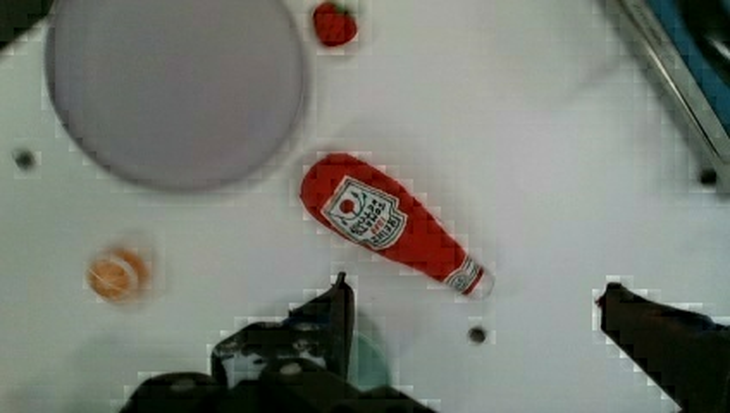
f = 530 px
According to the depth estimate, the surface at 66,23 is 47.8 cm from the camera.
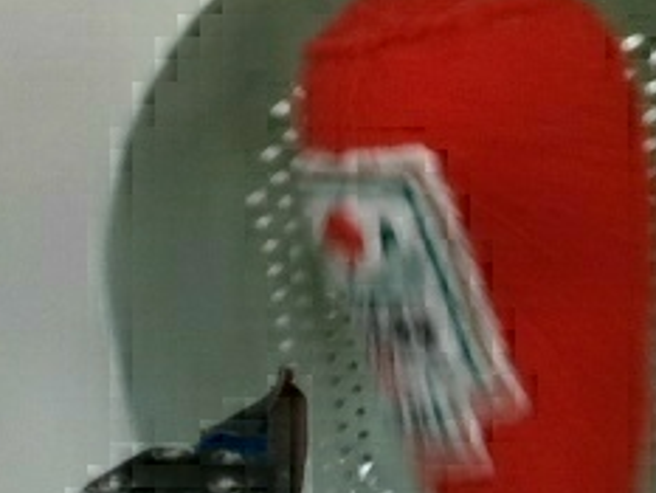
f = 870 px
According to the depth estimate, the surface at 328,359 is 25.9 cm from the camera.
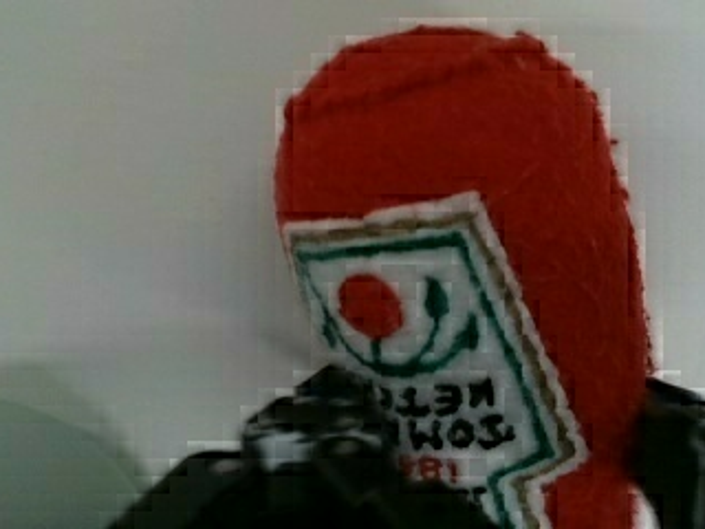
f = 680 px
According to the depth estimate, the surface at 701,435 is 12.0 cm from the camera.
